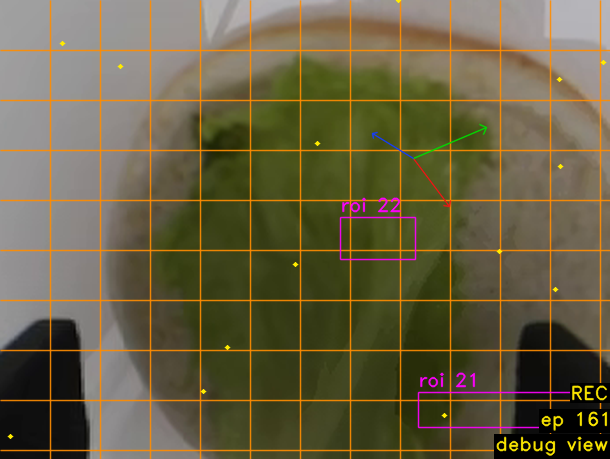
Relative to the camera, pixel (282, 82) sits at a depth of 13 centimeters.
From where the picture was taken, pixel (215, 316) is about 14 centimeters away.
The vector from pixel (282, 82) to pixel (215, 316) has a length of 4 centimeters.
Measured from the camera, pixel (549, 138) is 13 centimeters away.
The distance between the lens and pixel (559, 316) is 14 centimeters.
